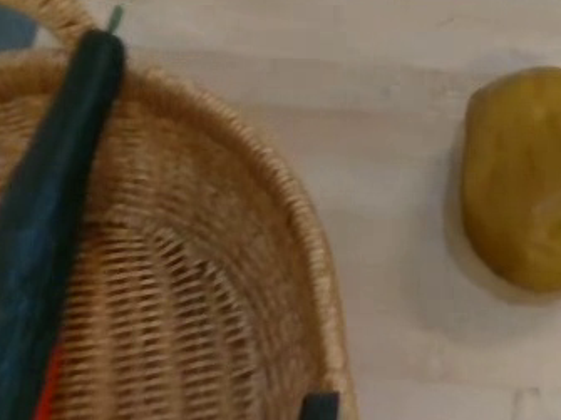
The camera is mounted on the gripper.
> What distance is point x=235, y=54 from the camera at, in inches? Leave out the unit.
19.5
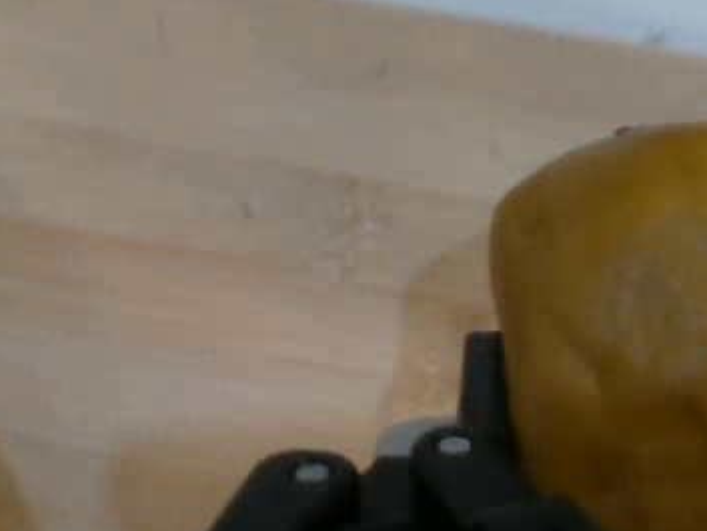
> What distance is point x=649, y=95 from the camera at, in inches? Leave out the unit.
11.1
